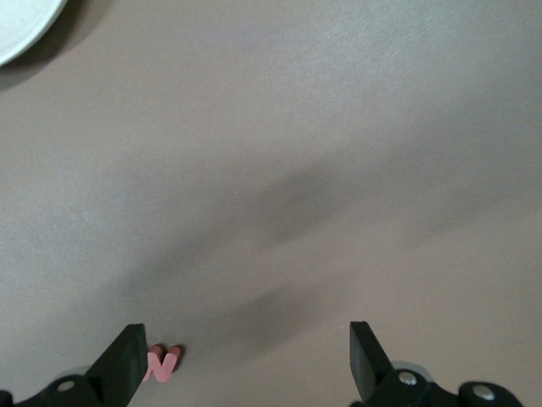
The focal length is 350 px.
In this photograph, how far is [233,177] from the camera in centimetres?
22.1

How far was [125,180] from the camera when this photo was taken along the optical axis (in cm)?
22.2

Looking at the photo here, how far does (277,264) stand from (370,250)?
0.206ft

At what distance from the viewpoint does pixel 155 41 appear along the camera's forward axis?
20.3 cm

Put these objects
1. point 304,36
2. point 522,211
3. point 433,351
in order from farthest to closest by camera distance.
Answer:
point 433,351, point 522,211, point 304,36

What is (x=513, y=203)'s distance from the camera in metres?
0.222

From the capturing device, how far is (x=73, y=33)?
0.664 ft

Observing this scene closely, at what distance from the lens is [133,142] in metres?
0.216

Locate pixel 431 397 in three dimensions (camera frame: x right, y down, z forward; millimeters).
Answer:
(46, 56, 99)

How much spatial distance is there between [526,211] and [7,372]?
382mm

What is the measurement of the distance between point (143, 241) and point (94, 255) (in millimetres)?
36

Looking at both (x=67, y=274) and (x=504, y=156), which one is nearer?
(x=504, y=156)

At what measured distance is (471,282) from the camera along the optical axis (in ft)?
0.770

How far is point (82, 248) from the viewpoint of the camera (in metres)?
0.232

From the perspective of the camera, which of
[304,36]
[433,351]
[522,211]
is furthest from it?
[433,351]

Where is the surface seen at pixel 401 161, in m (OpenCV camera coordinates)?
(0.082, -0.026, 0.217)

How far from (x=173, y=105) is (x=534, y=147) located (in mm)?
226

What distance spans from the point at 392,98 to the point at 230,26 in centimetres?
10.6

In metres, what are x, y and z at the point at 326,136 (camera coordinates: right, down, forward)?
(0.034, -0.042, 0.214)

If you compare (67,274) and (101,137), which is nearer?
(101,137)

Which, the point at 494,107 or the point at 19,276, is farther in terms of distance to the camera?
the point at 19,276

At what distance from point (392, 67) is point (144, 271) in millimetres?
206

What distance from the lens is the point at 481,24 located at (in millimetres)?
199
